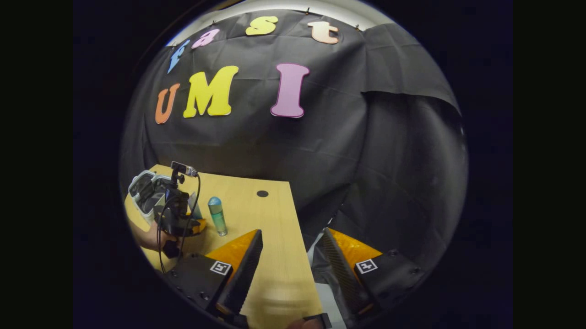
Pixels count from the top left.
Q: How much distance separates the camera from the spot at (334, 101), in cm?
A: 66.7 centimetres
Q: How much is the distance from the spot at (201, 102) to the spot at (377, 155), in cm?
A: 97.3 centimetres
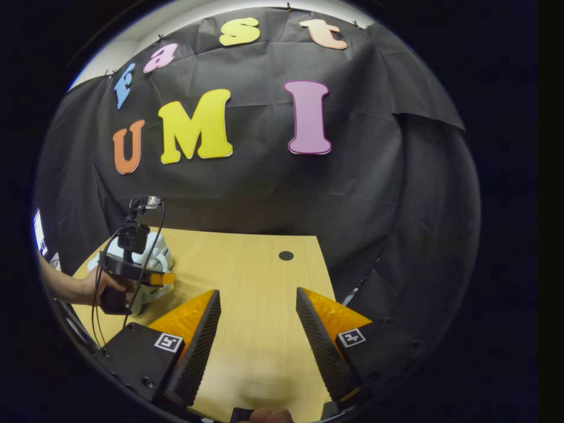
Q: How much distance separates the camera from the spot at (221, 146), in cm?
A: 66.2 centimetres
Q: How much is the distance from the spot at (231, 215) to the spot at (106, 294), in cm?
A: 61.6 centimetres
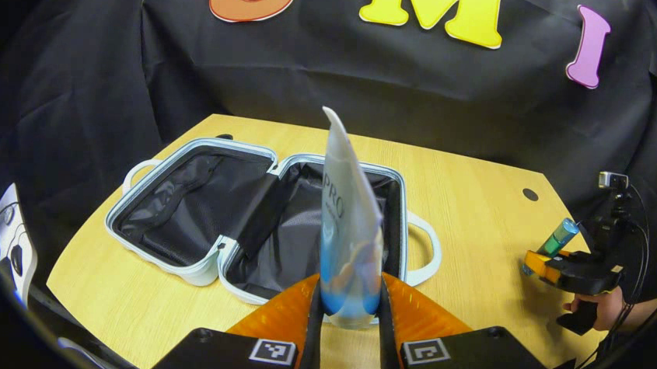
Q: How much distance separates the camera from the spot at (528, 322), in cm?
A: 24.2 centimetres
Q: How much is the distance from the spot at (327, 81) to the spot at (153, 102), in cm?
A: 60.6 centimetres
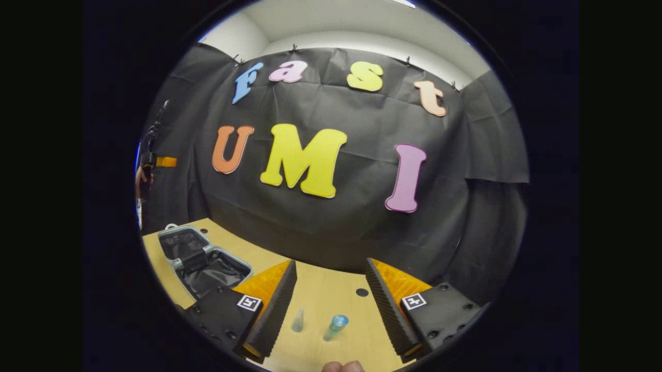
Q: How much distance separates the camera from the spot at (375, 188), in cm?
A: 64.5 centimetres
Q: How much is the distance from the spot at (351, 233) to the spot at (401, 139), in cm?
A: 49.3 centimetres
